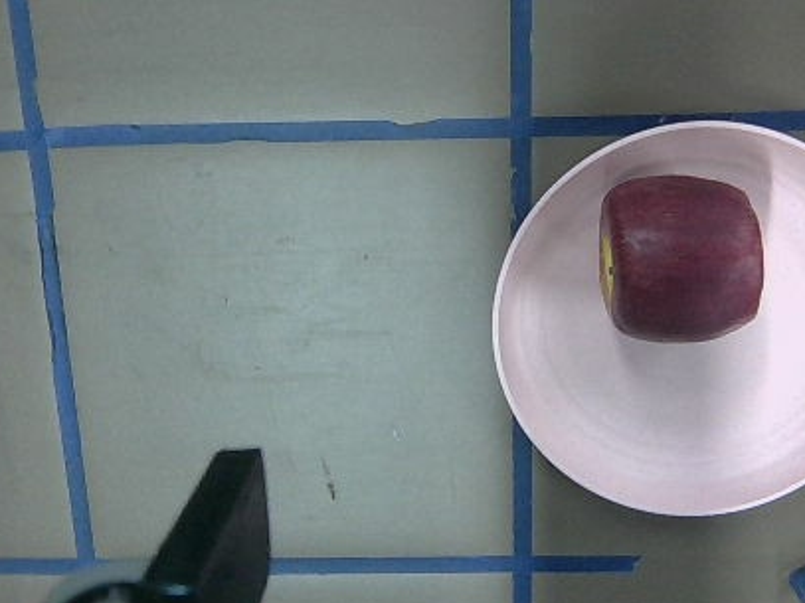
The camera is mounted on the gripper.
### 100 mm forward along the gripper axis — would that still leave it short of the wide pale pink plate seen at (x=715, y=428)?
Yes.

### Estimate how far the dark red apple seen at (x=683, y=252) sits to the left or right of the gripper tips. Use a full sentence.
With respect to the gripper tips, the lateral displacement of the dark red apple seen at (x=683, y=252) is 70 mm to the right.

### is the wide pale pink plate seen at (x=715, y=428) more right than the gripper fingers
Yes.

### Along the gripper's forward direction, how far do the fingertips have left to the dark red apple seen at (x=683, y=252)? Use a full sentence.
For the fingertips to be even with the dark red apple seen at (x=683, y=252), the arm must advance 228 mm.

